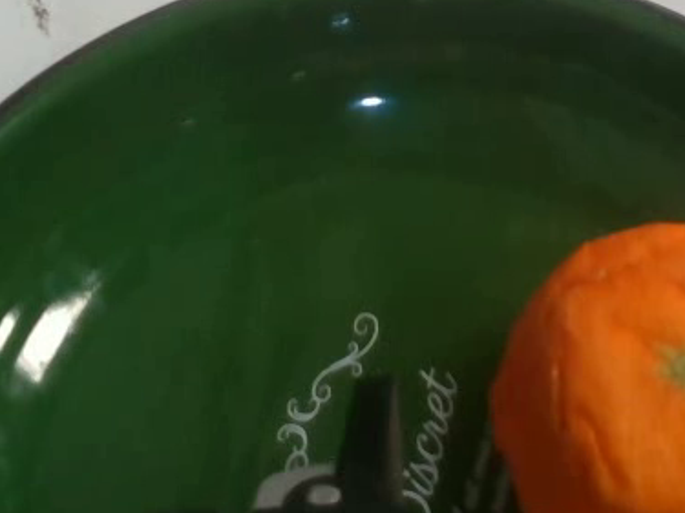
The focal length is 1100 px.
Question: Farther one, point (203, 420) or the small wrinkled orange fruit seen at (663, 391)?
Answer: The farther one is point (203, 420).

Question: From the camera, how far is point (75, 245)? No need to be exact.
Answer: Approximately 237 millimeters.

Question: Tell me if point (402, 347) is nearer to the camera than 100 millimeters. Write 1 for yes and 0 for no.
Answer: 0

Question: camera to point (598, 440) distance pls
No need to be exact.
Answer: 178 millimeters or so.

Question: What depth would a depth sensor at the camera report for point (563, 97)? No need to be exact.
Answer: Close to 247 millimeters.

Question: Checking: how far is point (256, 324) from my camera right now? No need to be exact.
Answer: Somewhere near 237 millimeters.

Question: I want to know how far point (15, 75) is from the camera. No need to be exact.
Answer: 267 millimeters, roughly.

